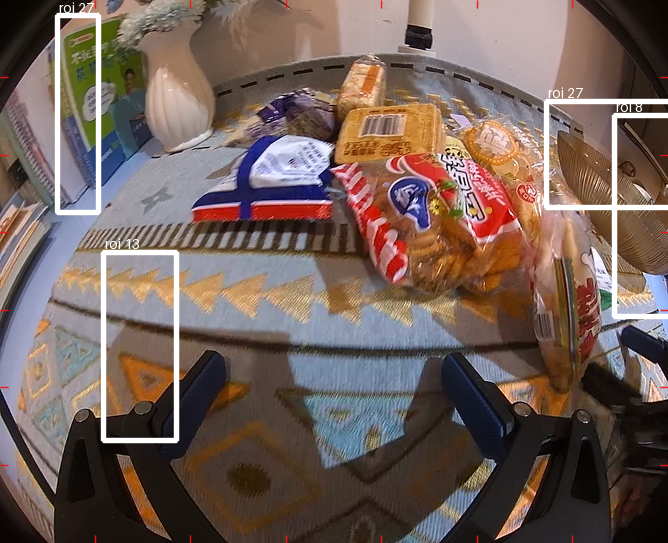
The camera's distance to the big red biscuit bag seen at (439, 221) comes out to 10.5 cm.
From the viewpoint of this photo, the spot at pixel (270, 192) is 14.3 cm away.
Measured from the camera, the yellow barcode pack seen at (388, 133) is 15.4 cm away.
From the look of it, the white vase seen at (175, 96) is 19.6 cm from the camera.
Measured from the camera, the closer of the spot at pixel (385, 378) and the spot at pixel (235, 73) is the spot at pixel (385, 378).
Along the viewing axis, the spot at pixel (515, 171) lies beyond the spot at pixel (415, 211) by 6.6 cm.
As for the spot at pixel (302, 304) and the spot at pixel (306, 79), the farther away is the spot at pixel (306, 79).
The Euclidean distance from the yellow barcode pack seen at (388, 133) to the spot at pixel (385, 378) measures 15.3 cm.
